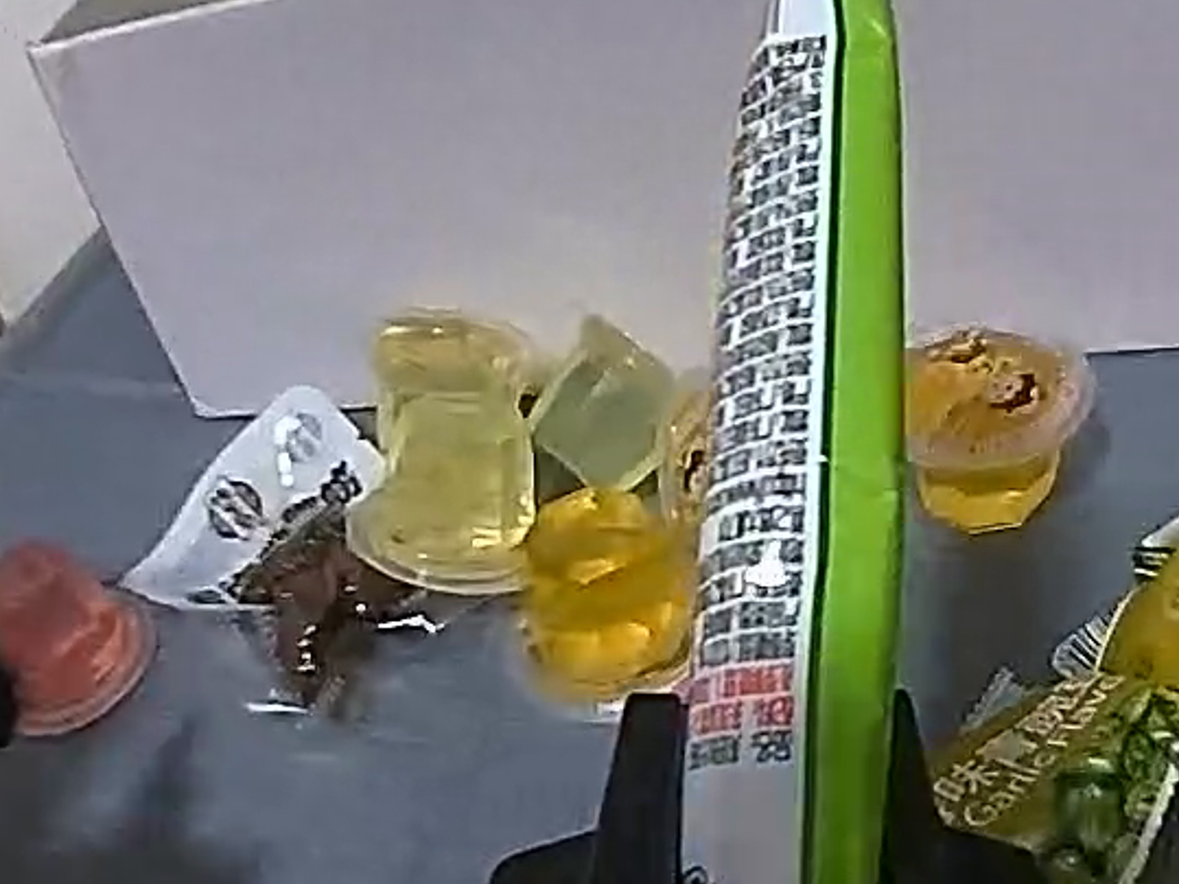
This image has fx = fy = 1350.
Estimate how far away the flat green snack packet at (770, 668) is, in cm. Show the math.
Real size ≈ 1.6 cm
Edges: (686, 663), (898, 677)
Apparent size = √((898 − 686)² + (677 − 663)²) = 212 px
Distance = focal length × real size ÷ apparent size = 1350 × 1.6 ÷ 212 = 10.2 cm
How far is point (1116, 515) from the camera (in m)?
0.282
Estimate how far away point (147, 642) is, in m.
0.299
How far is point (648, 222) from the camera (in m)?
0.306
